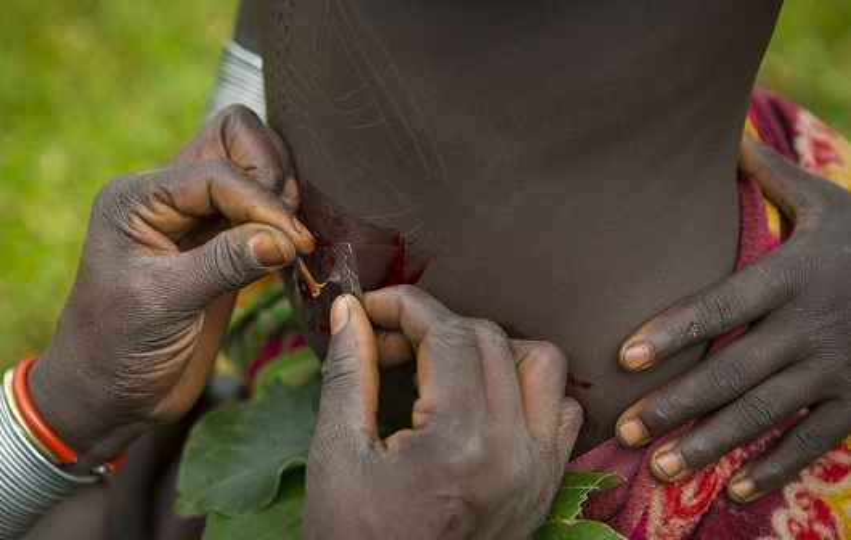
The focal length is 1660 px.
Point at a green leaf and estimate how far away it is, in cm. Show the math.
Pixel: (246, 452)
Edge pixels: (177, 511), (318, 388)
Size in pixels = √((318 - 177)² + (511 - 388)²) = 187 px
True size ≈ 8.0 cm
Distance = focal length · true size / size in pixels = 1660 · 8.0 / 187 = 71.0 cm
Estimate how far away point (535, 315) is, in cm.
61.3
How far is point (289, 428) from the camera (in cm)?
71.6
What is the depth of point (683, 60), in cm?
57.0
